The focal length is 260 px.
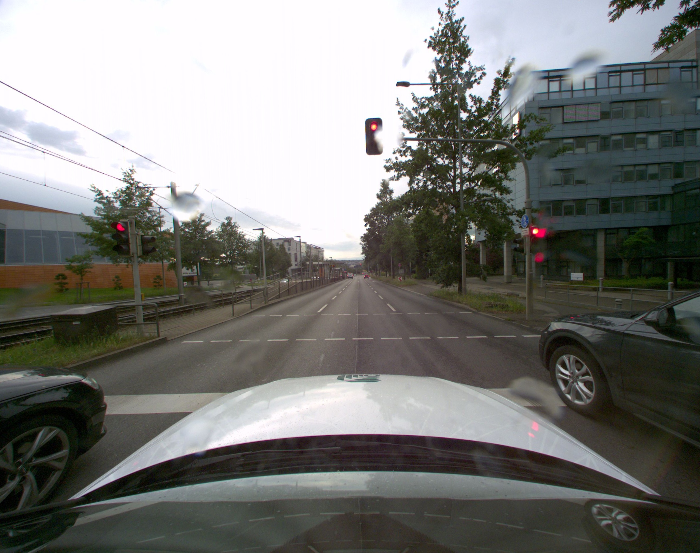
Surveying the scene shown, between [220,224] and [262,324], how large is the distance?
51.4 m

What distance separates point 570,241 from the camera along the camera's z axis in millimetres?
31539

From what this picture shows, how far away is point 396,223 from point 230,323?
30973 millimetres

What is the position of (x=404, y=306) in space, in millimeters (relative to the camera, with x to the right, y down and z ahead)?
(2458, 1542, 12906)

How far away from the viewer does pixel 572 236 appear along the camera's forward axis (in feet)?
114

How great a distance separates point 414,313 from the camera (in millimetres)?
10420

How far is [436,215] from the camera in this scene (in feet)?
50.5

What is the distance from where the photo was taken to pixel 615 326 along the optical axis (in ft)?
8.03

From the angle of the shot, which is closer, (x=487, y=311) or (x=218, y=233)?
(x=487, y=311)

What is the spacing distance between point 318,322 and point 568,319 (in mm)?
6967

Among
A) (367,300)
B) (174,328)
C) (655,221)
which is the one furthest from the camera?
(655,221)

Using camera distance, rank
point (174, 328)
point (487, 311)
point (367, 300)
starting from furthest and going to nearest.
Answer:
1. point (367, 300)
2. point (487, 311)
3. point (174, 328)

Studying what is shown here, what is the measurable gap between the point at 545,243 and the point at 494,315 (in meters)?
35.3

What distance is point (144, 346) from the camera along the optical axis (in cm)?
586

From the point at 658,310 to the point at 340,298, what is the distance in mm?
15937

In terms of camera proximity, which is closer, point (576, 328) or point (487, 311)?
point (576, 328)

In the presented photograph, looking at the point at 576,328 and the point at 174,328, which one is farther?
the point at 174,328

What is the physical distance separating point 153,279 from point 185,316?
39799 mm

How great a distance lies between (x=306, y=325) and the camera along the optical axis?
27.2ft

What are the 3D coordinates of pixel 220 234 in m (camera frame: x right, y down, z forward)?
(-26.20, -7.84, 51.15)

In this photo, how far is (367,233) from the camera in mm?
49977

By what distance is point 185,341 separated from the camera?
6.44 meters

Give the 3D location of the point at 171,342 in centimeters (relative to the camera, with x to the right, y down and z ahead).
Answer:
(-452, 164, 644)
